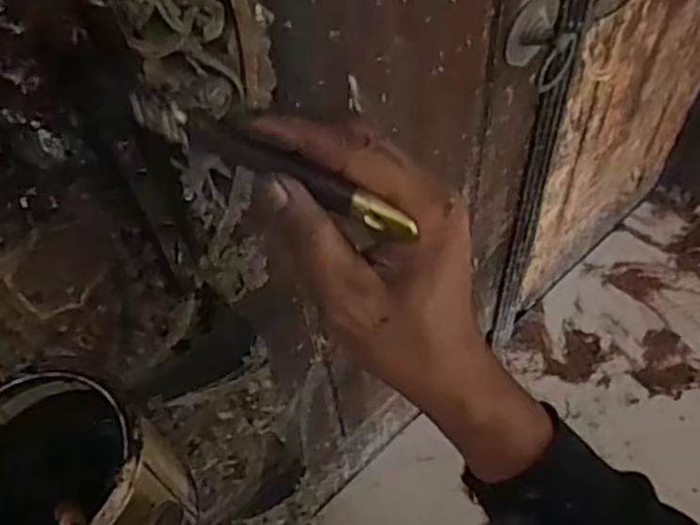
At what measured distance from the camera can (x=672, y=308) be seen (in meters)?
1.576

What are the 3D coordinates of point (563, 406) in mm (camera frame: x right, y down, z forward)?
(440, 297, 1521)

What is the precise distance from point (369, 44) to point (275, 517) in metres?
0.506

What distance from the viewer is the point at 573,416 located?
1.507 metres

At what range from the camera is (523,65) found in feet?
3.016

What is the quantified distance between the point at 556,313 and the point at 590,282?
0.360 feet

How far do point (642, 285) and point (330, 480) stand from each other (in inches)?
31.53

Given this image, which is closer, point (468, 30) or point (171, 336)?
point (171, 336)

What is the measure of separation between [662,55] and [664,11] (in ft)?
0.467

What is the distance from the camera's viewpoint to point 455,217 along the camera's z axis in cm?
31.0

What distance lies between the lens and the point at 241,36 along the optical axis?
1.472 feet

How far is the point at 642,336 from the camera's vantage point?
1.561 m

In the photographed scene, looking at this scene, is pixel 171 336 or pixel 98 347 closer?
pixel 98 347

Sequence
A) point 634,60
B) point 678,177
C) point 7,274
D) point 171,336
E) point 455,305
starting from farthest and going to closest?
point 678,177 > point 634,60 > point 171,336 > point 7,274 > point 455,305

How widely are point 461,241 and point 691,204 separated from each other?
1577mm

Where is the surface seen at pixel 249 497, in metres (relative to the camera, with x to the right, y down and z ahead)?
(-0.107, 0.250, 0.786)

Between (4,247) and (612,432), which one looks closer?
(4,247)

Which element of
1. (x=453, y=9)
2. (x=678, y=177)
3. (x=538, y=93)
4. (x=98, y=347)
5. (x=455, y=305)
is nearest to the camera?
(x=455, y=305)

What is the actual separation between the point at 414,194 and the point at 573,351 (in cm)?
136.5

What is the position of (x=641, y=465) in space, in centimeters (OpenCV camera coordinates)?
(57.7, 40.1, 145.9)

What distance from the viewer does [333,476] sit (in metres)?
1.392

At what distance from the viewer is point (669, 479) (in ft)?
4.781

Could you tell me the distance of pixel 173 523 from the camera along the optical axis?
0.350 metres
